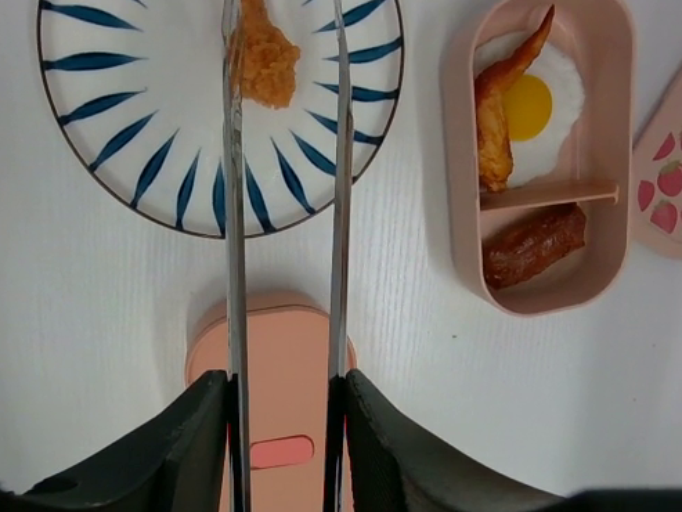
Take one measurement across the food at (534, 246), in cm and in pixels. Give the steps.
Real span ≈ 3.6 cm
Opposite edges: (521, 220), (545, 269)
Span in the image = sqrt((545 - 521)^2 + (269 - 220)^2) = 55 px
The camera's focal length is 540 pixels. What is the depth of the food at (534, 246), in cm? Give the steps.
Depth = focal length * real span / span in the image = 540 * 3.6 / 55 = 35.3 cm
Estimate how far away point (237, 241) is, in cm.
32.9
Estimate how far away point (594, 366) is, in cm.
41.0
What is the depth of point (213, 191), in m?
0.326
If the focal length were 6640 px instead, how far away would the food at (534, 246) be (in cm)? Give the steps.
Depth = focal length * real span / span in the image = 6640 * 3.6 / 55 = 434.6 cm
